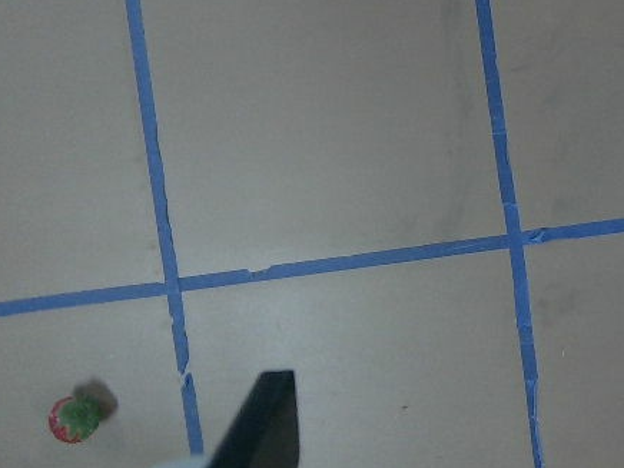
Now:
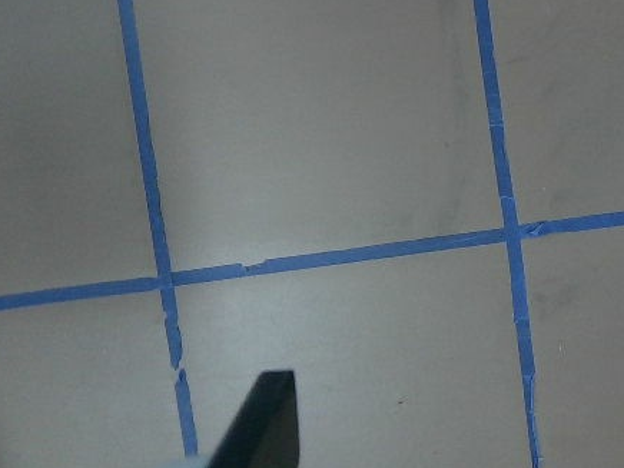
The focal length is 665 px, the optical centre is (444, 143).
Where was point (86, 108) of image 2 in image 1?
[95, 115]
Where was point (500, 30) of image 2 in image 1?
[503, 40]
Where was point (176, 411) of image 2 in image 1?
[183, 415]
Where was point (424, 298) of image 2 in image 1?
[428, 304]
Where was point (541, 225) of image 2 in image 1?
[544, 232]
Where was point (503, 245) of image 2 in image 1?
[505, 251]
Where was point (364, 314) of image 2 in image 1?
[368, 319]
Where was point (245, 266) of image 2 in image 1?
[251, 272]
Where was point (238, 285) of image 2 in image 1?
[244, 291]
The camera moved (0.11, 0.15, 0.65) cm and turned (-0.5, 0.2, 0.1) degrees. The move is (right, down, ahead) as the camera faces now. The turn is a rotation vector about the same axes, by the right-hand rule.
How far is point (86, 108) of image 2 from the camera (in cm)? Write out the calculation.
In image 1: (95, 115)
Lens distortion: small
With the camera's turn undone = (95, 115) rotated by (0.5, -0.2, -0.1) degrees = (92, 110)
Parallax in x = 92 - 86 = 6 px, too small to triangulate
Depth by eye ≈ 45.6 cm
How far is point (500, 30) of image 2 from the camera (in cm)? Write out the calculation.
In image 1: (503, 40)
Lens distortion: small
With the camera's turn undone = (503, 40) rotated by (0.5, -0.2, -0.1) degrees = (501, 34)
Parallax in y = 34 - 30 = 4 px, too small to triangulate
Depth by eye ≈ 45.7 cm
